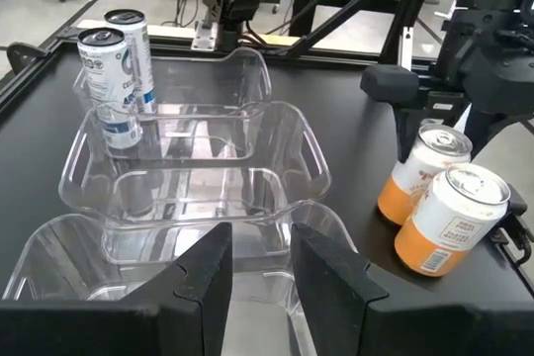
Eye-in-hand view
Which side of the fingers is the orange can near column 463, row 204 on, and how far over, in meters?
right: 0.192
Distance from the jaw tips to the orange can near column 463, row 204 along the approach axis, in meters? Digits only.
0.166
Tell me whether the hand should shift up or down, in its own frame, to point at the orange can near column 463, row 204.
down
